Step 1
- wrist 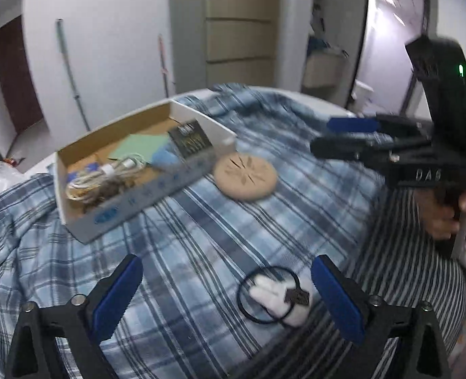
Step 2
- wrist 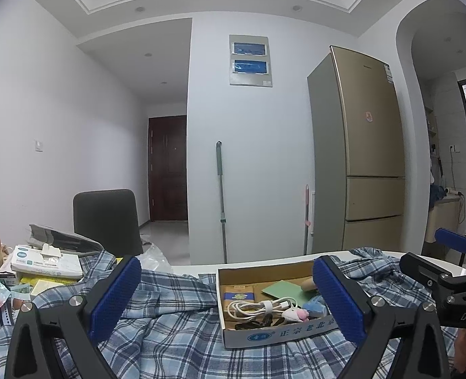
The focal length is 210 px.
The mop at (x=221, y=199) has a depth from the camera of 1.464 m.
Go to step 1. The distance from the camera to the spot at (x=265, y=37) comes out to 1.013 m.
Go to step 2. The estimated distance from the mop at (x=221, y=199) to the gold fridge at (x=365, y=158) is 0.996 m.
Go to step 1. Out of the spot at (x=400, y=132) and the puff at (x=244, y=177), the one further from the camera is the puff at (x=244, y=177).
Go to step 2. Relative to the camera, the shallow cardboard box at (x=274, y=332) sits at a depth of 0.220 m.
